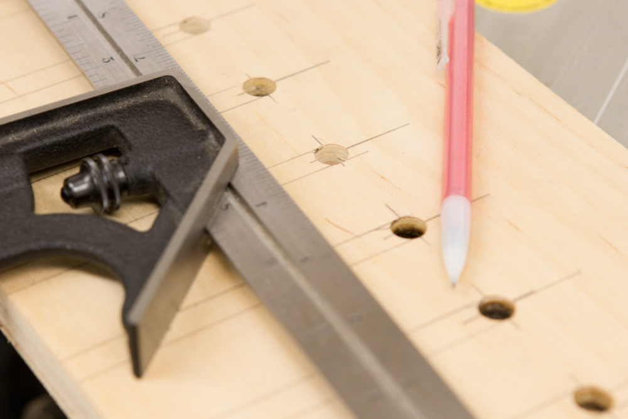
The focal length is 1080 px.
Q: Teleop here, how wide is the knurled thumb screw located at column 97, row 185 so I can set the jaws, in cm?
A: 1.7 cm
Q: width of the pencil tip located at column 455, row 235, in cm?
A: 0.8 cm
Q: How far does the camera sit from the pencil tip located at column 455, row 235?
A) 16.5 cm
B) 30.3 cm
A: B) 30.3 cm
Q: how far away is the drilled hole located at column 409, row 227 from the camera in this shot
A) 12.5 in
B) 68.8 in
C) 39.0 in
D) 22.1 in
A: A) 12.5 in
